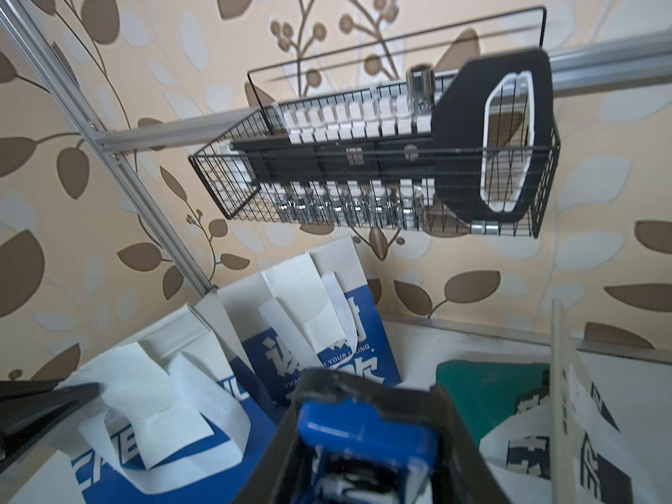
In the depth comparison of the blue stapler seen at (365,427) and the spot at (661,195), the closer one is the blue stapler seen at (365,427).
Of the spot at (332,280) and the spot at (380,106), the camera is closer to the spot at (380,106).
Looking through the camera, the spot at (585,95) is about 28.9 centimetres away.
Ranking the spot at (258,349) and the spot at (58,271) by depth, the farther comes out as the spot at (58,271).
